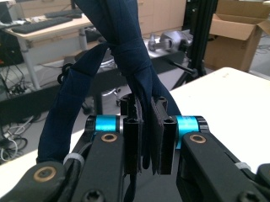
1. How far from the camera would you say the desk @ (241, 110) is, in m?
Roughly 0.454 m.
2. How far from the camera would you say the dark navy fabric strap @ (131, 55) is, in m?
Roughly 0.086 m.
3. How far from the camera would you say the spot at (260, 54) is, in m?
Roughly 2.504 m.
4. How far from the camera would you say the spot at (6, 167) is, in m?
Roughly 0.334 m.
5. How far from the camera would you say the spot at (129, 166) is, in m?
Roughly 0.086 m.
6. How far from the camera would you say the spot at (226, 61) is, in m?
Roughly 1.945 m.
